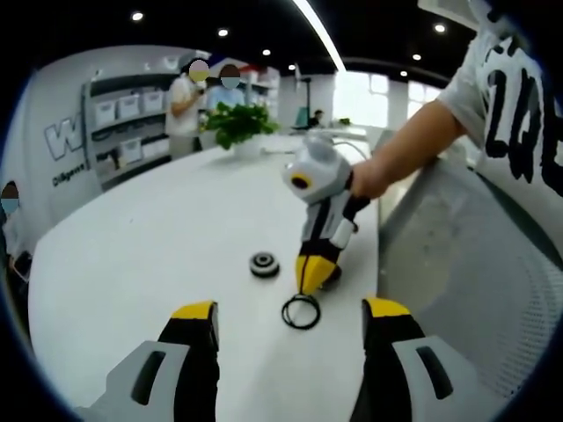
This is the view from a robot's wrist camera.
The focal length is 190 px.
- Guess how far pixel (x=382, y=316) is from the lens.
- Depth: 7.8 cm.
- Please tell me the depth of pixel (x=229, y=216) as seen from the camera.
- It's 40.7 cm away.
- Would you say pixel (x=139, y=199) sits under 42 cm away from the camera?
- no
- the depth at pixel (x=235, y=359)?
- 14.9 cm or so.
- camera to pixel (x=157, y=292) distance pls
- About 21.4 cm from the camera.
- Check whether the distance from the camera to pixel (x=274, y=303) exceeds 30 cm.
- no
